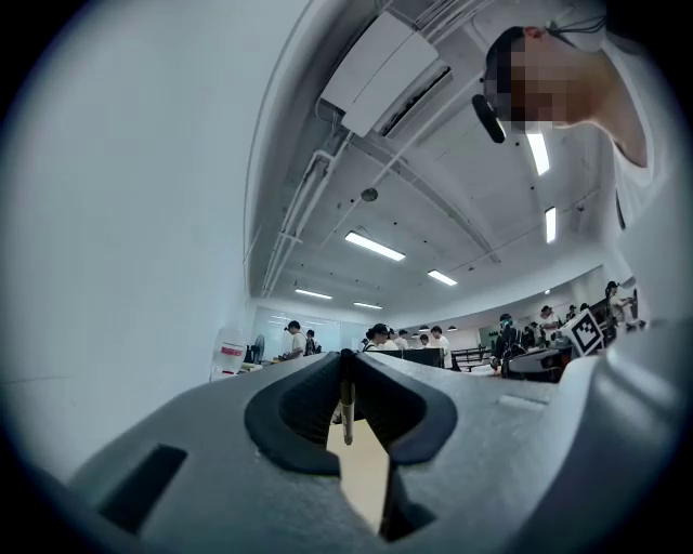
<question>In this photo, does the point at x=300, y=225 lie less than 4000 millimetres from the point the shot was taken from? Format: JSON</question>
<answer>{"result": true}</answer>
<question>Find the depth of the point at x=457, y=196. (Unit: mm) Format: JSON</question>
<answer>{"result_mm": 2370}</answer>
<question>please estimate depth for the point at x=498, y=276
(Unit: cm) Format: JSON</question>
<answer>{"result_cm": 392.1}</answer>
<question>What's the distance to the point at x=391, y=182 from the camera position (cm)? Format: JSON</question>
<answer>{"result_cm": 244.4}</answer>
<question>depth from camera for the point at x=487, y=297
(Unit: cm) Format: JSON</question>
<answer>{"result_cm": 401.8}</answer>
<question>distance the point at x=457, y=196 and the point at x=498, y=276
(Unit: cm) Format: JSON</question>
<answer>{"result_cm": 343.9}</answer>
